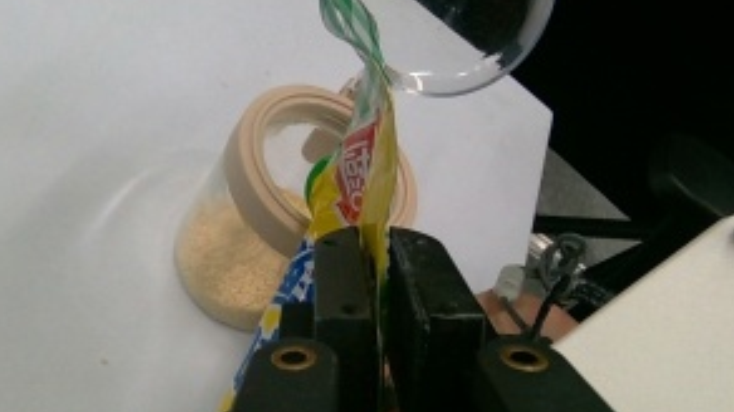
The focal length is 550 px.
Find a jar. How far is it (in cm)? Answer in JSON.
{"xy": [242, 227], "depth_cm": 21.0}
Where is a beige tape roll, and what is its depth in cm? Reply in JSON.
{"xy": [297, 104], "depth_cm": 22.2}
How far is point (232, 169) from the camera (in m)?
0.203
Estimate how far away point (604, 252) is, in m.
1.543
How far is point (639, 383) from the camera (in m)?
0.119
